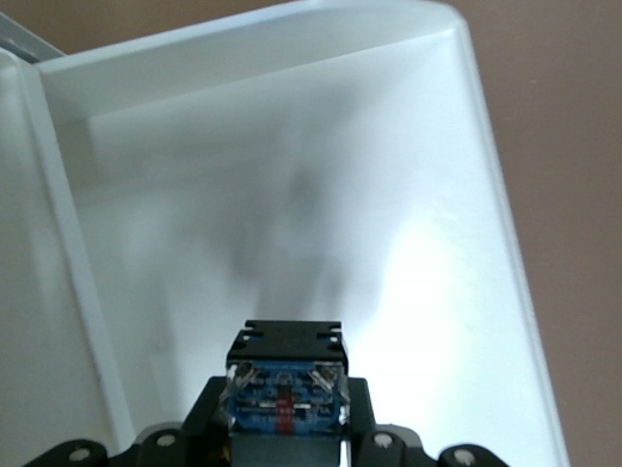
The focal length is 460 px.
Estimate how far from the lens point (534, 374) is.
Around 258 millimeters
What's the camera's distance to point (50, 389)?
Around 197 millimeters
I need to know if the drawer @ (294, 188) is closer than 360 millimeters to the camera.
Yep
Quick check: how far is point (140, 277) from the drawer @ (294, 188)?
Around 100 millimeters
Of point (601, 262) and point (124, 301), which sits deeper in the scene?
Point (601, 262)
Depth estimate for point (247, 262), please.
Around 260 millimeters
